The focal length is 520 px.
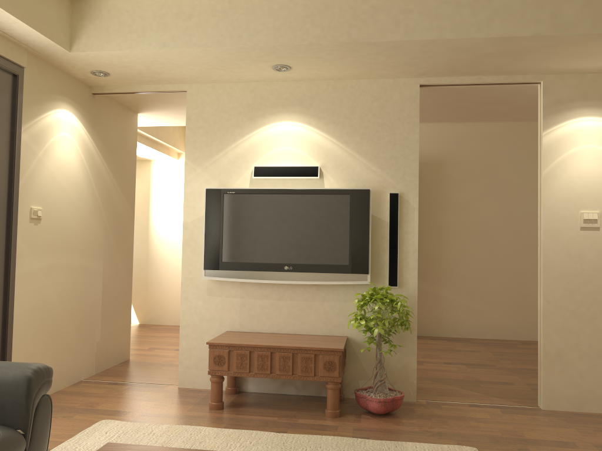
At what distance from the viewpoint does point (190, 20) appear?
3.70 m

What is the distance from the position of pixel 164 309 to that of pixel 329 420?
15.6ft

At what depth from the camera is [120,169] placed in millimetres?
5220

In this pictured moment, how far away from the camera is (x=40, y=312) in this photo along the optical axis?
13.1 ft

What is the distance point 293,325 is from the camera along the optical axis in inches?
169

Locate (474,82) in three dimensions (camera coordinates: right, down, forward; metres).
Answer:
(1.38, -1.14, 4.17)

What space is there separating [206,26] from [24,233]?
2.00 m

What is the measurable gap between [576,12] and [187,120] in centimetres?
301

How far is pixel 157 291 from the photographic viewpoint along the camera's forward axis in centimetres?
786

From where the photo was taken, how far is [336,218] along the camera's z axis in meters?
4.16

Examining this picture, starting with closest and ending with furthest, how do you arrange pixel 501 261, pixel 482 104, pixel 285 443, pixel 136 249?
pixel 285 443, pixel 482 104, pixel 501 261, pixel 136 249

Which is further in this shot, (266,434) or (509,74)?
(509,74)

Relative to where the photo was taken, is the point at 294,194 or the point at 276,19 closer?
the point at 276,19

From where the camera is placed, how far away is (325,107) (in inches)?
171

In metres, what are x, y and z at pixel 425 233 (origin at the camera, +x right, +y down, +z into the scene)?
(1.75, 0.11, 7.34)

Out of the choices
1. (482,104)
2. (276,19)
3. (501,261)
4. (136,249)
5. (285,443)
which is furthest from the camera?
(136,249)

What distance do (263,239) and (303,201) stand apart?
17.6 inches

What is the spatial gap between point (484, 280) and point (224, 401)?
4.49 m

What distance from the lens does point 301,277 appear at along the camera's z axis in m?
4.19

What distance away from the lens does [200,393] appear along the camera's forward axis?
4237mm

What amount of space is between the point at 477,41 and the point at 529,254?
4.45 meters

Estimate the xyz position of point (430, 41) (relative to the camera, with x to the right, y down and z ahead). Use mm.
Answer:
(869, -1231, 3494)

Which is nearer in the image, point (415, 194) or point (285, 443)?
point (285, 443)
